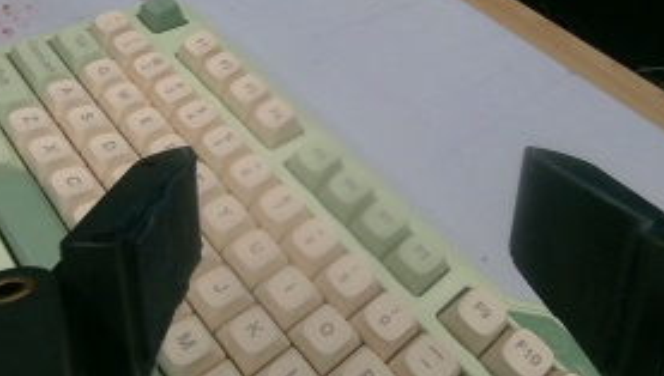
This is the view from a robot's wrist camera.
proximity winner the spot at (602, 22) vs the keyboard at pixel (264, 228) = The keyboard at pixel (264, 228)
Euclidean distance the spot at (602, 22) to the keyboard at pixel (264, 228) = 1.678 m
deeper of the spot at (185, 142) and the spot at (466, 10) = The spot at (466, 10)
distance to the spot at (180, 142) minus distance to the spot at (219, 293) = 0.038 m
